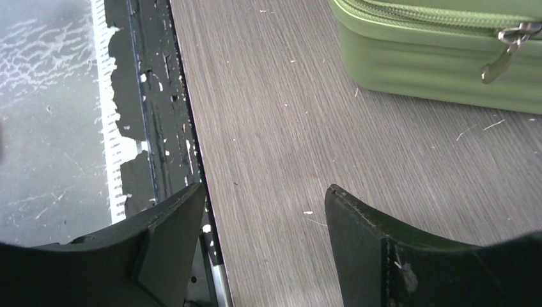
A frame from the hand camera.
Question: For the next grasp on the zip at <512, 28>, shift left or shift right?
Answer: right

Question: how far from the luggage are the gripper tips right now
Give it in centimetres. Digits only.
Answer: 13

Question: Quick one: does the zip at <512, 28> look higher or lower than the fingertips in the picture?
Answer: higher

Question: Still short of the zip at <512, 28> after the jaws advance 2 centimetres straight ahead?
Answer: yes

